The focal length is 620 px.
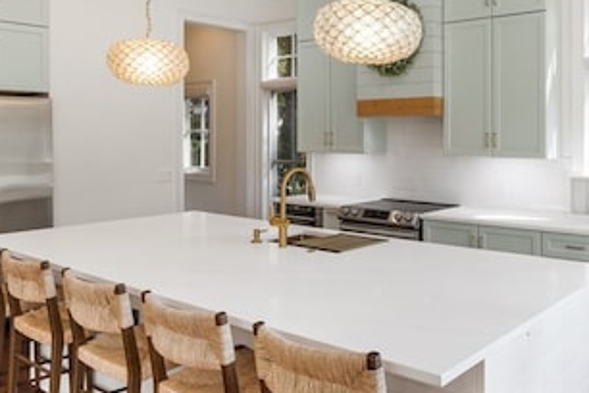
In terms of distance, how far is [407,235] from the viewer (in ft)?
14.7

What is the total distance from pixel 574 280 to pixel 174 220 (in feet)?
8.20

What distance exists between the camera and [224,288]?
2301mm

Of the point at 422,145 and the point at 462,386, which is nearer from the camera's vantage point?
the point at 462,386

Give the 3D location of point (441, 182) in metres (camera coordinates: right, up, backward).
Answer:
(1.21, 0.12, -4.99)

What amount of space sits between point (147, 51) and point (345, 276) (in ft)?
5.77

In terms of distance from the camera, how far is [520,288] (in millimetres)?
2175

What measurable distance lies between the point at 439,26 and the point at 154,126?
2667 mm

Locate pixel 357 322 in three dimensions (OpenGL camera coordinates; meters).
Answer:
(0.19, -0.37, -1.86)

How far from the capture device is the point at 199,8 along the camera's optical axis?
5855mm

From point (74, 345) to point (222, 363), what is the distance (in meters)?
1.02

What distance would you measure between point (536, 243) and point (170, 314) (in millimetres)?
2734

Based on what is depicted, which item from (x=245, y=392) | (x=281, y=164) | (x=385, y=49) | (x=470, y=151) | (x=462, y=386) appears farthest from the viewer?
(x=281, y=164)

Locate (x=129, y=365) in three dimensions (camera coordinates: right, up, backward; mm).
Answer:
(-557, -572, -2242)

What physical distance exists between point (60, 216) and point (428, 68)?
10.2ft

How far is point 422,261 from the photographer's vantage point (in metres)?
2.64

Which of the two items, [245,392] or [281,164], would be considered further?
[281,164]

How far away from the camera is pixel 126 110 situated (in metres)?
5.45

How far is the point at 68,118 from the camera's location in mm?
5100

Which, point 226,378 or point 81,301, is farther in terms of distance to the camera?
point 81,301

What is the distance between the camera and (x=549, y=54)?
407cm

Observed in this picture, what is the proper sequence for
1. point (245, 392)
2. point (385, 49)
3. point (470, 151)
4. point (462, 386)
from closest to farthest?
point (462, 386)
point (245, 392)
point (385, 49)
point (470, 151)

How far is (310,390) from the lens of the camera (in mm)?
1577
